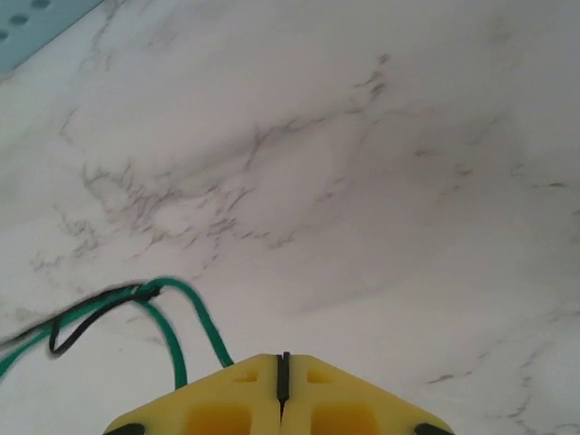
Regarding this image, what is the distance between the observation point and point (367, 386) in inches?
2.99

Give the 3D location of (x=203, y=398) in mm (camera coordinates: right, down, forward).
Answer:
(-14, 30, 72)

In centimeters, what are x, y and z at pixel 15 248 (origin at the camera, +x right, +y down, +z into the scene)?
(-14.3, 1.6, 22.1)

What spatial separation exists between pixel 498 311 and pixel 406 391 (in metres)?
0.040

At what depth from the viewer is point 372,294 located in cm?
15.1

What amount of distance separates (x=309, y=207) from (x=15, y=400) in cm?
18.7

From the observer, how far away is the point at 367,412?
70mm

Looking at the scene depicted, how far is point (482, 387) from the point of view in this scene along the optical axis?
138 mm

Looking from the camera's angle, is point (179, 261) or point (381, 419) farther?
point (179, 261)

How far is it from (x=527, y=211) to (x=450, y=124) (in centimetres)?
3.6

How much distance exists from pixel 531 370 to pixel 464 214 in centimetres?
5.1

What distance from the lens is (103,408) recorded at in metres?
0.197

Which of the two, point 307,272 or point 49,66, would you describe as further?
point 49,66

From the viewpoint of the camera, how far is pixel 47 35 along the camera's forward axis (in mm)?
206

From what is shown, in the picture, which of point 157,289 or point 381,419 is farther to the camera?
point 157,289

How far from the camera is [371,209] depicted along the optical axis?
152 millimetres

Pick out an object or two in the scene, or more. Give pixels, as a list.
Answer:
- teal wire (207,320)

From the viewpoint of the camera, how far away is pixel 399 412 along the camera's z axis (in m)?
0.068
